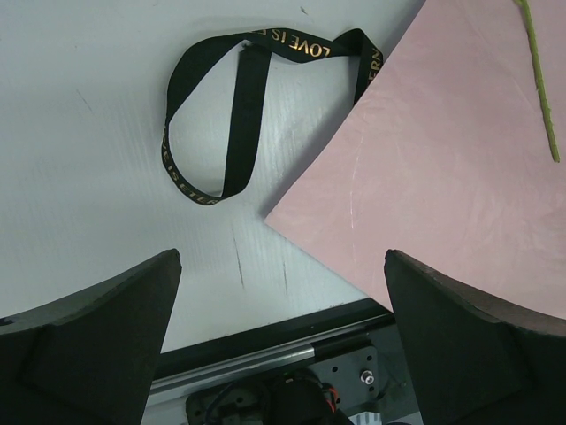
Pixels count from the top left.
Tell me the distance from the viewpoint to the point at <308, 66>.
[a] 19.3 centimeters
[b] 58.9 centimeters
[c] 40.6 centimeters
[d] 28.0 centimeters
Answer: [d]
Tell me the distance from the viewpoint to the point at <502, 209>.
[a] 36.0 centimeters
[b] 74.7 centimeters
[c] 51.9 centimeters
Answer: [a]
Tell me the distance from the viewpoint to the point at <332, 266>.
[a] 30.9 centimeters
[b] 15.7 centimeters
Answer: [a]
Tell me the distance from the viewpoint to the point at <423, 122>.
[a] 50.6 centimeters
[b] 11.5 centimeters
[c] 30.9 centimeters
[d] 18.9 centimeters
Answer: [c]
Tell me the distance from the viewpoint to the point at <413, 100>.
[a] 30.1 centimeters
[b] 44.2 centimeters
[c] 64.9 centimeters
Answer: [a]
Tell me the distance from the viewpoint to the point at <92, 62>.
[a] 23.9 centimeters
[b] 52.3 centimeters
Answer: [a]
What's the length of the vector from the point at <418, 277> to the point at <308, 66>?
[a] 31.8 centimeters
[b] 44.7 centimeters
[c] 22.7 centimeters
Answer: [c]
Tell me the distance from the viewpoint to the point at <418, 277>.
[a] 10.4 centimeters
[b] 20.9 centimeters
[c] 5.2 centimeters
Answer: [a]
